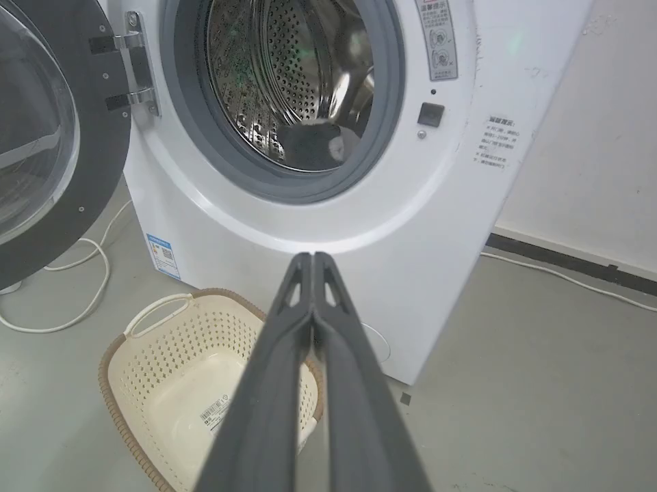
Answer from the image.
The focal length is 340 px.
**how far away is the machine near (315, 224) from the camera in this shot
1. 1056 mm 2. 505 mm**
2

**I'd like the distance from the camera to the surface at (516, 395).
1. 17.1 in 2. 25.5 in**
2

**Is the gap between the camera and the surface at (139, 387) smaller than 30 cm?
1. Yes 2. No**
2

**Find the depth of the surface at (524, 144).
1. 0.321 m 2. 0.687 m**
1

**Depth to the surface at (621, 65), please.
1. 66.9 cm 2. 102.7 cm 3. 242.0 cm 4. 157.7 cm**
1

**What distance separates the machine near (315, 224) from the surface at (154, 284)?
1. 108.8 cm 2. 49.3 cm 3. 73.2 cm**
2

